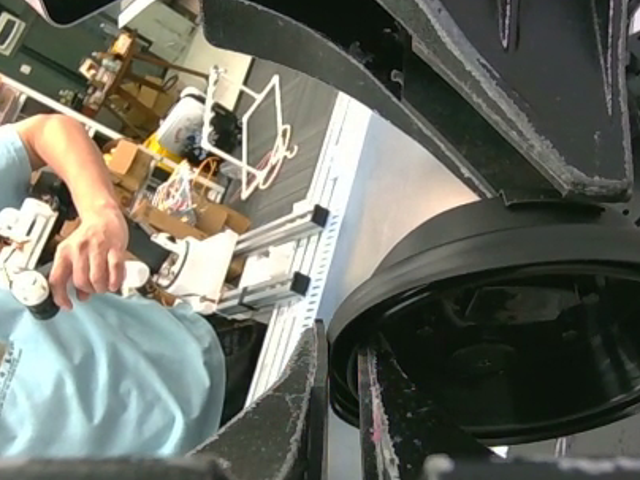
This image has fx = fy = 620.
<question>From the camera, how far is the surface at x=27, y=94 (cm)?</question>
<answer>353.1</answer>
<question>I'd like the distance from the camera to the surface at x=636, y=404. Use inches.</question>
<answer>6.0</answer>
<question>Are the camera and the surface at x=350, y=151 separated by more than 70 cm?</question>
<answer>Yes.</answer>
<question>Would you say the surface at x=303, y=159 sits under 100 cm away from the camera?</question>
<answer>No.</answer>
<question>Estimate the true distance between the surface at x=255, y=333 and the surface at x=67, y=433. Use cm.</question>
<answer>32.2</answer>
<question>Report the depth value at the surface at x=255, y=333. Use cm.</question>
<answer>105.1</answer>
